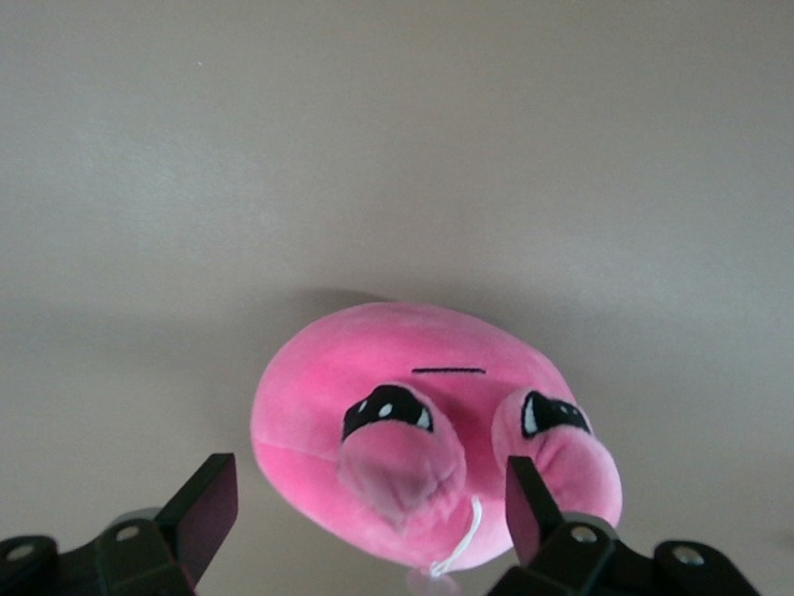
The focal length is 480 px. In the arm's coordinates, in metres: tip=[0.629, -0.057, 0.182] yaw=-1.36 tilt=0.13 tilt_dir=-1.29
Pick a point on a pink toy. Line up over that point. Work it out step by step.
Pink toy: pixel (395, 406)
Going straight down, the gripper lands at: (367, 463)
Offset right in the image ~ 0.013 m
Offset up in the image ~ 0.018 m
Image right, in the arm's axes = (cos(yaw), sin(yaw)) = (cos(-1.36), sin(-1.36)) = (0.209, -0.978)
Image up, in the arm's axes = (-sin(yaw), cos(yaw)) = (0.978, 0.209)
Move = offset right * image right + offset up * image up = 0.013 * (0.209, -0.978) + 0.018 * (0.978, 0.209) = (0.020, -0.009) m
New position = tip + move = (0.629, -0.057) + (0.020, -0.009) = (0.649, -0.066) m
Length of the move = sqrt(0.020**2 + (-0.009)**2) = 0.022 m
Already lined up (within 0.02 m)? 0.022 >= 0.02, so no
